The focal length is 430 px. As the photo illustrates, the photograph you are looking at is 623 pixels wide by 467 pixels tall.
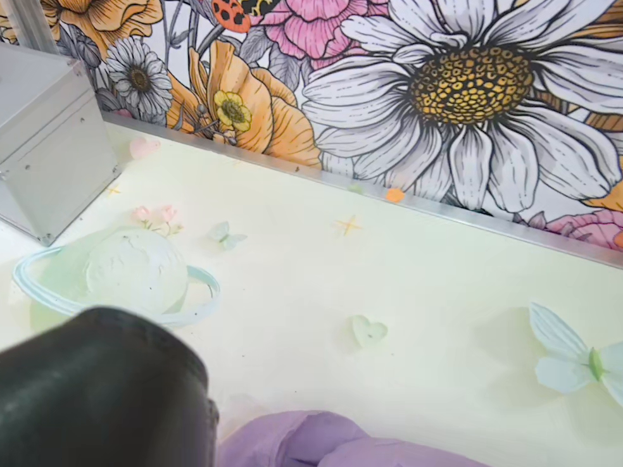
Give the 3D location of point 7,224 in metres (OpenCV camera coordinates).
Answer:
(-0.419, -0.016, 0.510)

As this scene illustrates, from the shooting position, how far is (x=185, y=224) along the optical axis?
53.0cm

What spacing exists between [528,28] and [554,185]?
16.2 cm

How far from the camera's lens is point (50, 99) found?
43.8 centimetres

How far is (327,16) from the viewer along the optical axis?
49.2 cm

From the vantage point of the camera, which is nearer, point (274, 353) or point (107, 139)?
point (274, 353)

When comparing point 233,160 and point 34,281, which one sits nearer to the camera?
point 34,281

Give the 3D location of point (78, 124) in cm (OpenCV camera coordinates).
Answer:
(-28.6, -12.9, 48.5)

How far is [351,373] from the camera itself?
16.80 inches

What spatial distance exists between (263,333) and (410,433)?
156 millimetres

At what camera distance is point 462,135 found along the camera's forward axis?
21.03 inches

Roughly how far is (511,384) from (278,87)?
1.299ft

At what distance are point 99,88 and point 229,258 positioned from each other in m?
0.418

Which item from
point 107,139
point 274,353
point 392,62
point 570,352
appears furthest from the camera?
point 107,139

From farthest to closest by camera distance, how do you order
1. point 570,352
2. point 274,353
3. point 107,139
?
point 107,139 → point 570,352 → point 274,353

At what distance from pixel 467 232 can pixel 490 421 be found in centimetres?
20.3

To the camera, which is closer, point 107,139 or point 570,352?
point 570,352

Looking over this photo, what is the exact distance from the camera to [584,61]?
1.484 feet

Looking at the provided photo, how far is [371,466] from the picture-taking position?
0.321m

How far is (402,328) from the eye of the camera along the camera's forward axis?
463mm

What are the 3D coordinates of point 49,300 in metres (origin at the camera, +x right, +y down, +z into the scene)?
(-0.308, 0.072, 0.440)

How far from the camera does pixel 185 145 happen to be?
62.3 centimetres

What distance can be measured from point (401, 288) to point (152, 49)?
452 mm
